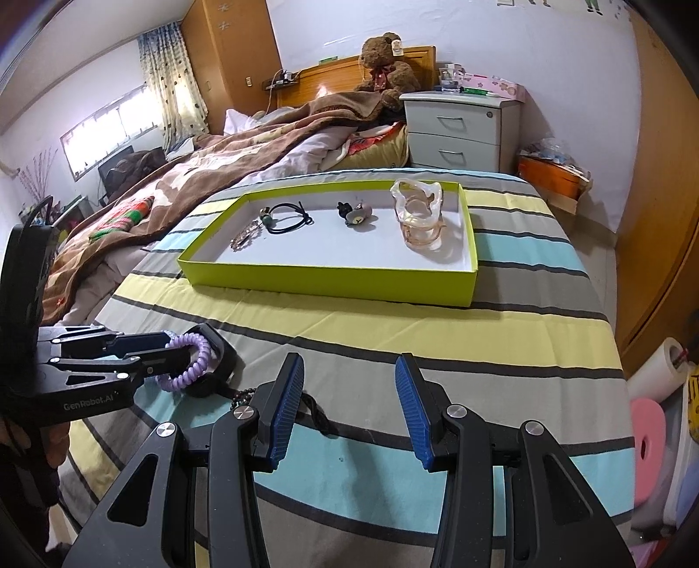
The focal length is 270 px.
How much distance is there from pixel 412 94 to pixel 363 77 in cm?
71.8

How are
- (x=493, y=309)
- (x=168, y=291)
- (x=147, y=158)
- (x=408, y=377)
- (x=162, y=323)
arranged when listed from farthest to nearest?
1. (x=147, y=158)
2. (x=168, y=291)
3. (x=162, y=323)
4. (x=493, y=309)
5. (x=408, y=377)

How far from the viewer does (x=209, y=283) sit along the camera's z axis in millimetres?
246

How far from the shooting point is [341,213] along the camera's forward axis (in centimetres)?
27.4

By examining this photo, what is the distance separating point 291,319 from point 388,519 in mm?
152

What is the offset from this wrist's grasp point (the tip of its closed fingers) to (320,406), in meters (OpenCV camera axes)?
(-0.017, 0.030, 0.019)

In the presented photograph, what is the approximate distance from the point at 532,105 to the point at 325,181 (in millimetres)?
1169

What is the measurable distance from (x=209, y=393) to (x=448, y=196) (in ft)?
0.945

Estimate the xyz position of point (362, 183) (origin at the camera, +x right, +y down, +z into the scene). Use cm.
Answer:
(1.7, -12.5, 28.8)

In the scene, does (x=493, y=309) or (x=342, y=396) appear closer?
(x=342, y=396)

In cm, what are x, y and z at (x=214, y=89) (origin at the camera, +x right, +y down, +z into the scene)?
(-114.6, -176.2, 160.4)

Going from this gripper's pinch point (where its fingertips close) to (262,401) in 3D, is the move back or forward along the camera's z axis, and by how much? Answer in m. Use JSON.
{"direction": "back", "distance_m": 0.046}

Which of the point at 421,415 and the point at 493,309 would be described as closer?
the point at 421,415

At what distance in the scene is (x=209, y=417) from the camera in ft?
0.488

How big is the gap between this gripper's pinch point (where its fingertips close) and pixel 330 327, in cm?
6.2

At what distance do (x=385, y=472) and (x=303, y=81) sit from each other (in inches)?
87.40

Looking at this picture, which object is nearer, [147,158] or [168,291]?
[168,291]

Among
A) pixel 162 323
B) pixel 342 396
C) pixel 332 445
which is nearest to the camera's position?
pixel 332 445

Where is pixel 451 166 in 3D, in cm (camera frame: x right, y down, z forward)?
(40.0, -49.1, 90.4)

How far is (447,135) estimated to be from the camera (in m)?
0.823

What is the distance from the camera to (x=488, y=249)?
0.219 meters

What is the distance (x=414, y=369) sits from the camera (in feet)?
0.335

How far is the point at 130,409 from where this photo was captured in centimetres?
15.5

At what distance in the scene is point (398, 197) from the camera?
236mm

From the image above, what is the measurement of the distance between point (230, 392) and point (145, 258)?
0.331m

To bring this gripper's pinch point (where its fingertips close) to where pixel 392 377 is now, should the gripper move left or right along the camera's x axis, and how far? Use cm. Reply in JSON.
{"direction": "right", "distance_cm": 2.5}

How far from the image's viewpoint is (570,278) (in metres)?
0.175
